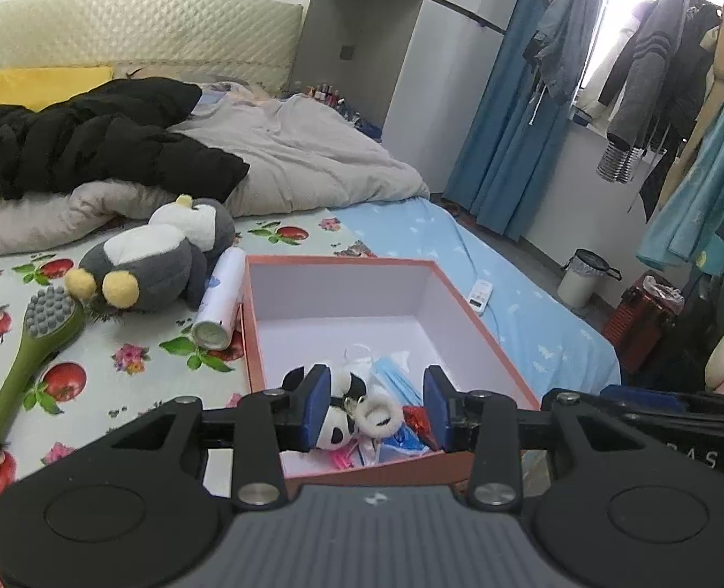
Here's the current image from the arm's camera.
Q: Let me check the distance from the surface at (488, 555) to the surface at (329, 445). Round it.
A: 40 cm
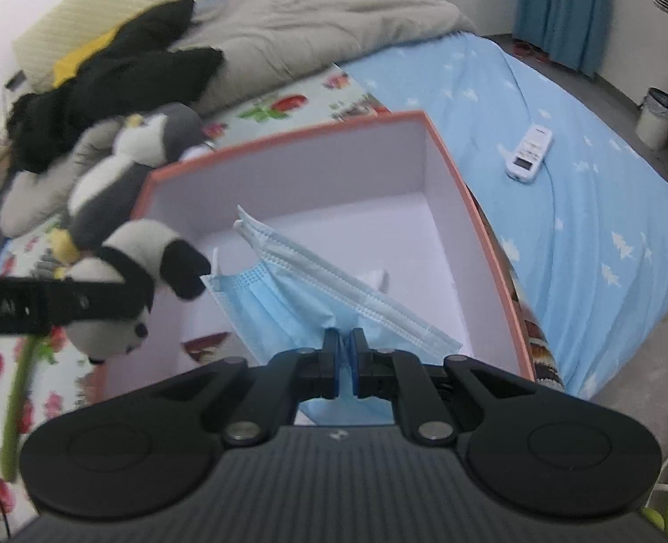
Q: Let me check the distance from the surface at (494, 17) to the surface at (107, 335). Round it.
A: 235 cm
